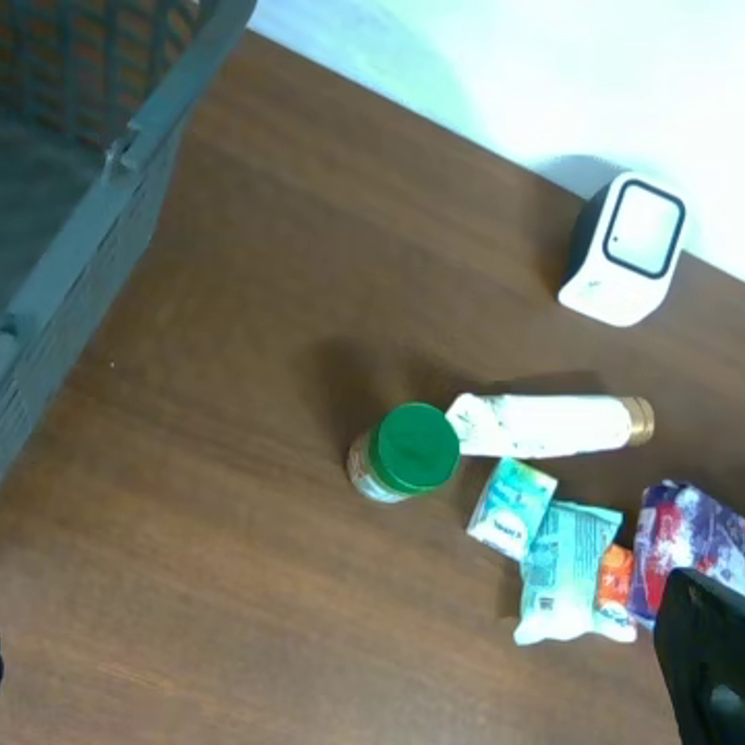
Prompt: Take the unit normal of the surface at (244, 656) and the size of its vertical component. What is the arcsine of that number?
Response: approx. 90 degrees

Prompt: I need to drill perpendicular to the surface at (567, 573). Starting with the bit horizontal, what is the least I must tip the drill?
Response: approx. 76 degrees

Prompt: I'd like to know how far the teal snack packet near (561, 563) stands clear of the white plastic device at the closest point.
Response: approx. 7.6 in

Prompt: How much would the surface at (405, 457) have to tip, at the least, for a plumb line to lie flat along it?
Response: approx. 88 degrees

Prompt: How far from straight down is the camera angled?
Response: approx. 27 degrees

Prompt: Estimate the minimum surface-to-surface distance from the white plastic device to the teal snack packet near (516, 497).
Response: approx. 7.1 in

